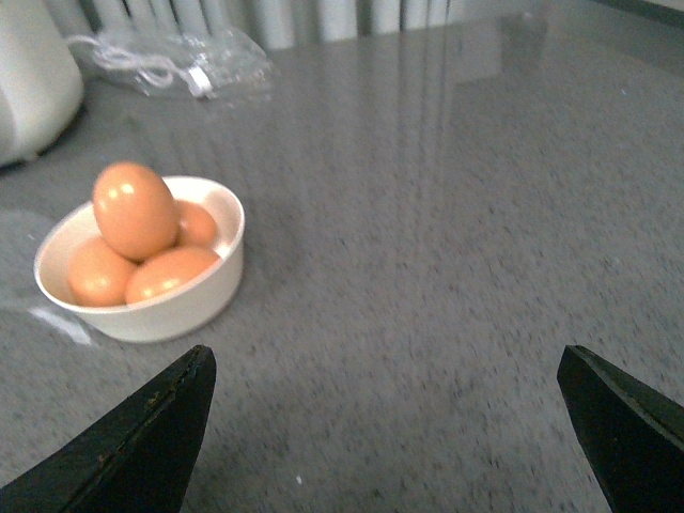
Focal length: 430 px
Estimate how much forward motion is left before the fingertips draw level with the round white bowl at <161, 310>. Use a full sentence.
The along-axis distance from the fingertips to the round white bowl at <161, 310> works out to 98mm.
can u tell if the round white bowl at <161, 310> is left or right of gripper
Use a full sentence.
The side of the gripper that the round white bowl at <161, 310> is on is the left.
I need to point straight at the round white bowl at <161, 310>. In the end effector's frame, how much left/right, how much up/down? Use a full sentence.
The in-plane displacement from the gripper axis to the round white bowl at <161, 310> amounts to 100mm to the left and 60mm down.
